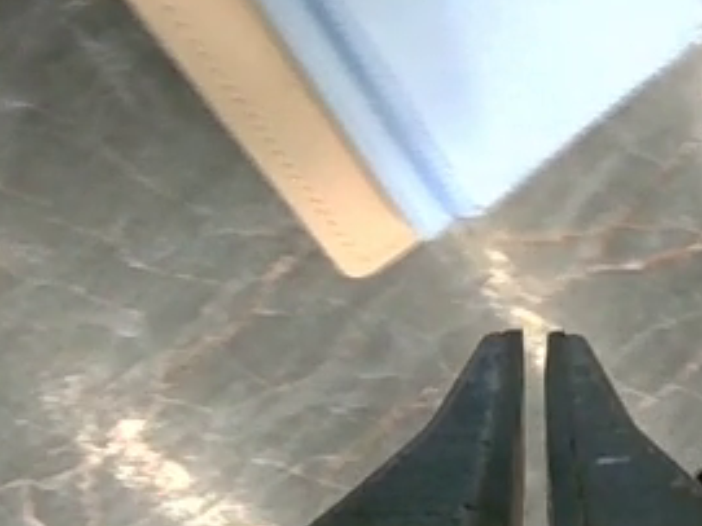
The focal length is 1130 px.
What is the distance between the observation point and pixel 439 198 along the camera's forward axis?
0.181 m

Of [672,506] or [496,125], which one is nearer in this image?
[672,506]

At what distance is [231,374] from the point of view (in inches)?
7.65

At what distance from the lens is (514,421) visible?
4.38 inches

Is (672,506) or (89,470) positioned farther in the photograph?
(89,470)

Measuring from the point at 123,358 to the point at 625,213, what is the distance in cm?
9.8

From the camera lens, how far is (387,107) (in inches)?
6.57

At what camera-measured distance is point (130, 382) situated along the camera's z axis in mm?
186

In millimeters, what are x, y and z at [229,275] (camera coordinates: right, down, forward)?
(-18, 2, 183)

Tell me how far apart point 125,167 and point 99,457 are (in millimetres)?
53

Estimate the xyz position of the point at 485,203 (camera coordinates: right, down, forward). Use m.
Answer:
(0.023, -0.010, 0.183)

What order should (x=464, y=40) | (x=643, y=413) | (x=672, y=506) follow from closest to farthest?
(x=672, y=506), (x=464, y=40), (x=643, y=413)

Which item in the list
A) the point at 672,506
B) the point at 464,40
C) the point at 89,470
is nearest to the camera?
the point at 672,506

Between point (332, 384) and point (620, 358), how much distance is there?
7.2cm

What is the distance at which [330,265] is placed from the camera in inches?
7.52

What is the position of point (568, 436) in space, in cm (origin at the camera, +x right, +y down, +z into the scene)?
(2.0, 1.6, 10.2)

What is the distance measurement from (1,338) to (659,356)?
14.3cm

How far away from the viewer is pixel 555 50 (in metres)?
0.173

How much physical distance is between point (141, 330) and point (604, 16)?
87mm

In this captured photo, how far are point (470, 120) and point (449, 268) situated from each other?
0.039 m

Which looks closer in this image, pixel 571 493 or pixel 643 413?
pixel 571 493

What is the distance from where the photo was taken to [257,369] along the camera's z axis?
19.7cm

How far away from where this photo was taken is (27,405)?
0.590ft
